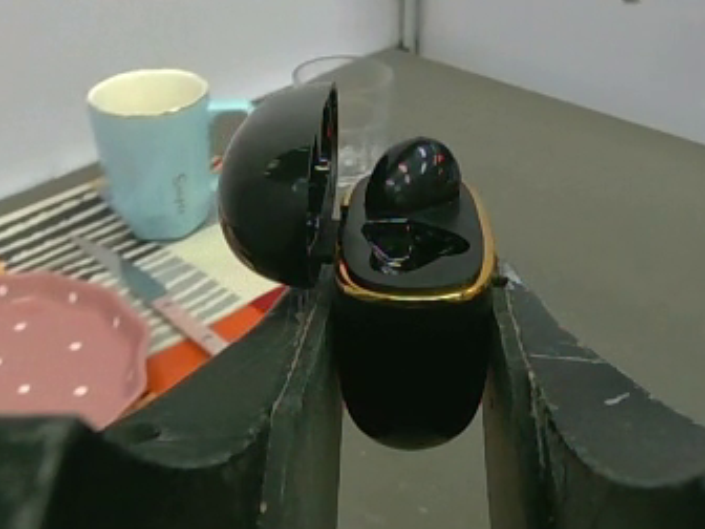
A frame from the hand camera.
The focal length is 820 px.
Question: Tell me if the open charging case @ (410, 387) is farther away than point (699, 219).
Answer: No

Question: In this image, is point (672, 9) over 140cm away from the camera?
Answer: No

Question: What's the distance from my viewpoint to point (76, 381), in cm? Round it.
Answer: It's about 49cm away.

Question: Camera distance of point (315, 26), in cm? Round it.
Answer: Estimated at 92cm.

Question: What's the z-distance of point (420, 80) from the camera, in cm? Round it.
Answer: Roughly 89cm.

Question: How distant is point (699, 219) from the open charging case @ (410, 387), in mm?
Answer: They're about 596mm apart.

